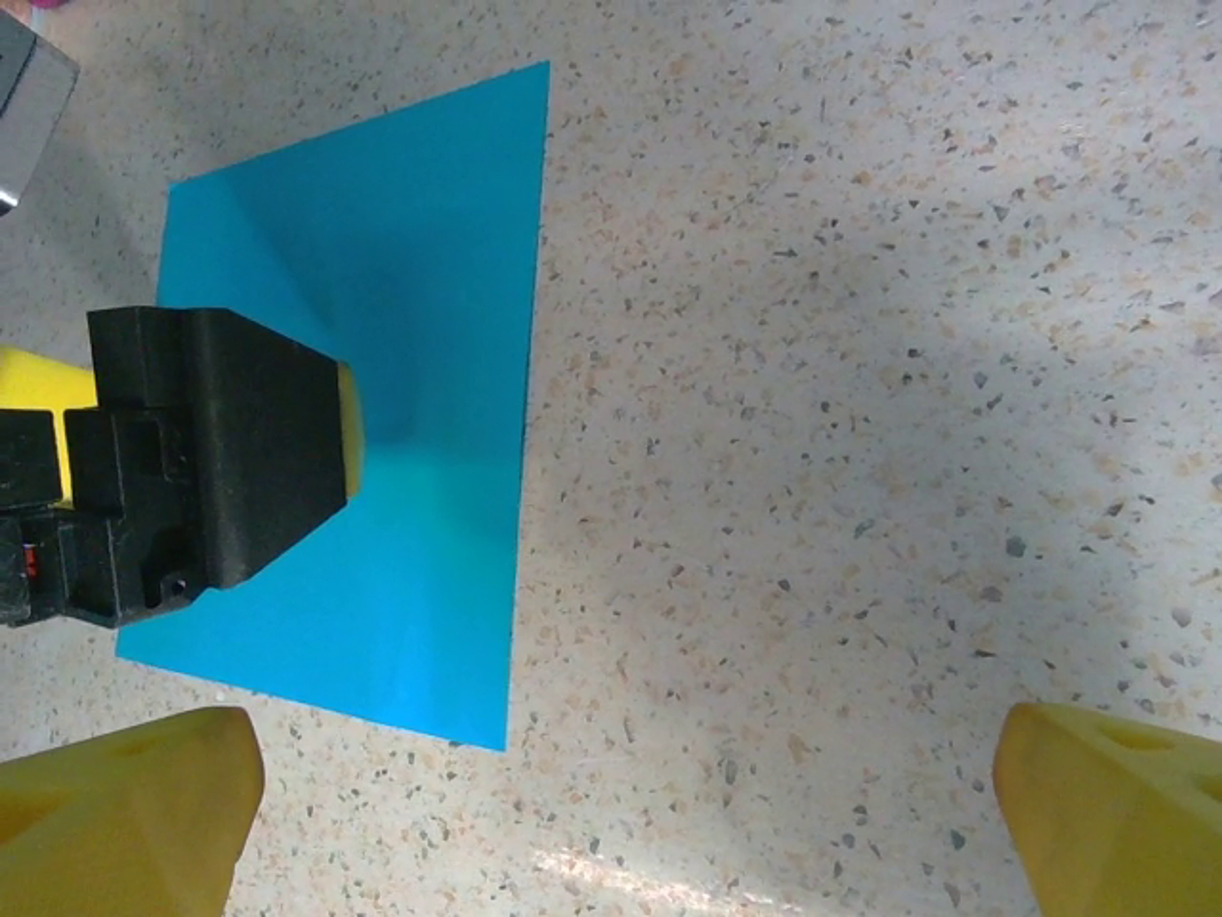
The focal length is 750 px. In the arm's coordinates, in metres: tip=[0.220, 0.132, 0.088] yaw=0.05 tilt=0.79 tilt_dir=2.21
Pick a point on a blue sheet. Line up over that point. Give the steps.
Blue sheet: pixel (375, 239)
Going straight down, the gripper lands at: (805, 678)
Gap right in the picture ~ -0.133 m
Gap up in the picture ~ 0.134 m
Picture right, in the arm's axes = (cos(yaw), sin(yaw)) = (cos(0.05), sin(0.05)) = (0.999, 0.050)
Picture up, in the arm's axes = (-sin(yaw), cos(yaw)) = (-0.050, 0.999)
Move = gap right * picture right + gap up * picture up = -0.133 * (0.999, 0.050) + 0.134 * (-0.050, 0.999) = (-0.140, 0.127) m
New position = tip + move = (0.220, 0.132) + (-0.140, 0.127) = (0.080, 0.259) m
Distance to move = sqrt((-0.140)**2 + 0.127**2) = 0.189 m
Lined up already (within 0.02 m)? 0.189 >= 0.02, so no
